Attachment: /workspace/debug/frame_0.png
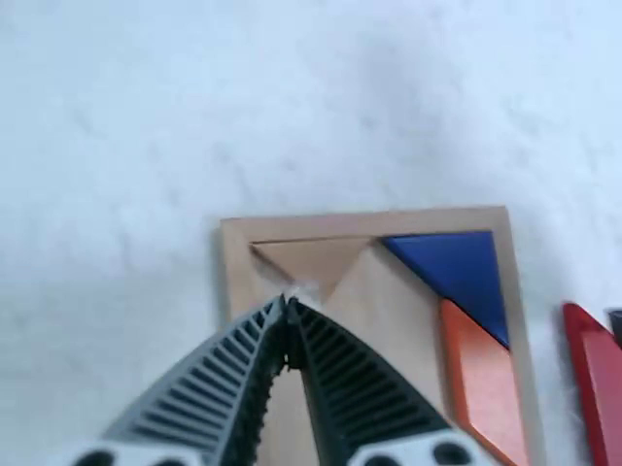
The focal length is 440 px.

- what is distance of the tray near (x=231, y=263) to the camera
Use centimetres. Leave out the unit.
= 16
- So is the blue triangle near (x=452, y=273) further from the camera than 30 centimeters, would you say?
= Nope
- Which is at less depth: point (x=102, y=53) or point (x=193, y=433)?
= point (x=193, y=433)
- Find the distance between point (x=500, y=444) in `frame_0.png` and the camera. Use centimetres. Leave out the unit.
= 17
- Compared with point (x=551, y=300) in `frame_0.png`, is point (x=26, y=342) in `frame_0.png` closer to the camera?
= Yep
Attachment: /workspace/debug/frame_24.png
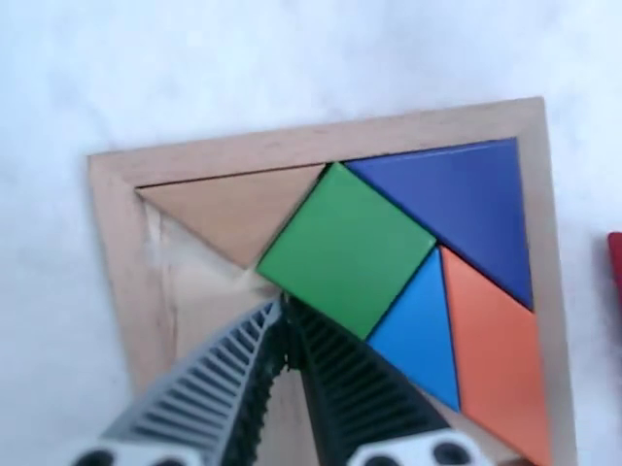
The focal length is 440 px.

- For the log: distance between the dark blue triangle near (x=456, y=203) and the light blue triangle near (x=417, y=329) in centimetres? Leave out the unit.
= 4
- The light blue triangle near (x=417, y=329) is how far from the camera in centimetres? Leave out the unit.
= 12
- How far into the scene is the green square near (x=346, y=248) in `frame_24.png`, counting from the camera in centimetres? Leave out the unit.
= 12
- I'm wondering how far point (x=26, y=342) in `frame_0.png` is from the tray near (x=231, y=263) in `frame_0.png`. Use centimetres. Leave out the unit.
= 7
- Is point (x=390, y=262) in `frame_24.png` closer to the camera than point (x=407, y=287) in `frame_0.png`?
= Yep
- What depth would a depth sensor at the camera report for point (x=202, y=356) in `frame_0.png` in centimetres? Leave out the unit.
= 10
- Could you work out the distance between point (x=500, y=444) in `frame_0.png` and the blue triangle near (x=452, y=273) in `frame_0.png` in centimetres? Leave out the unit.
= 7
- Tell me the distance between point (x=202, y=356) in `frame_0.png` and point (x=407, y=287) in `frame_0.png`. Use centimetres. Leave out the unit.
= 10
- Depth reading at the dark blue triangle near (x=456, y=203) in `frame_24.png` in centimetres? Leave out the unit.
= 12
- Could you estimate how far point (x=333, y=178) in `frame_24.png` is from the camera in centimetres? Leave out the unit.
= 12
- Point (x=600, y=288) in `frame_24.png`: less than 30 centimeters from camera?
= Yep
